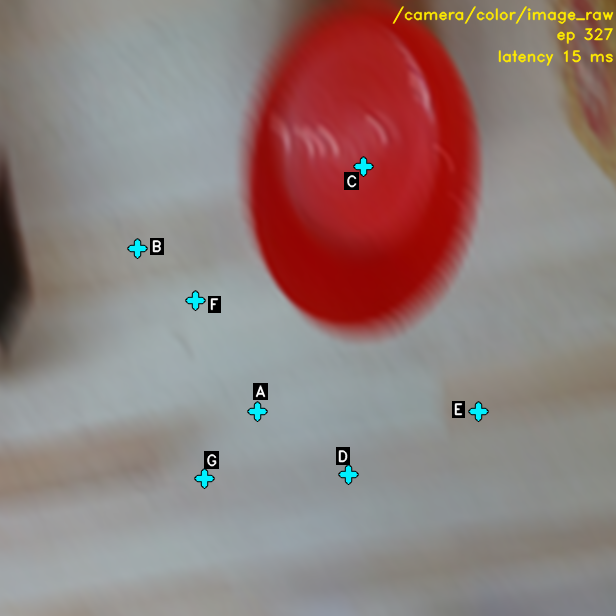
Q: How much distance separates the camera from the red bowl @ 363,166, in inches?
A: 13.0 inches.
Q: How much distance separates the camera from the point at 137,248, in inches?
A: 13.9 inches.
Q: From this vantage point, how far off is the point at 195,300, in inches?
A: 14.3 inches.
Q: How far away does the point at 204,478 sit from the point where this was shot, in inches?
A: 16.1 inches.
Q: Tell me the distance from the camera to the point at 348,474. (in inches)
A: 16.1 inches.
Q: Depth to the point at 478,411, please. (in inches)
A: 15.4 inches.
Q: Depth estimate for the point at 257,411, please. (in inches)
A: 15.4 inches.
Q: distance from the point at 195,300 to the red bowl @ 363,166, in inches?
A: 4.7 inches.
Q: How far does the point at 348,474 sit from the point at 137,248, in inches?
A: 7.1 inches.
